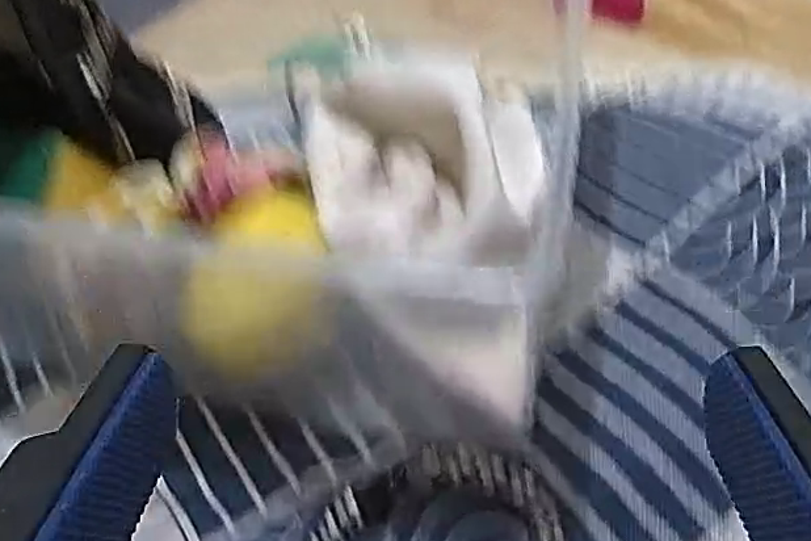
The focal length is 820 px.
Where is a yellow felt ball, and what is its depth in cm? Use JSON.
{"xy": [249, 317], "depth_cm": 17.7}
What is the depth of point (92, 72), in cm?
21.5
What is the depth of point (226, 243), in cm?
16.1
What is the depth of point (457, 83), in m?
0.215
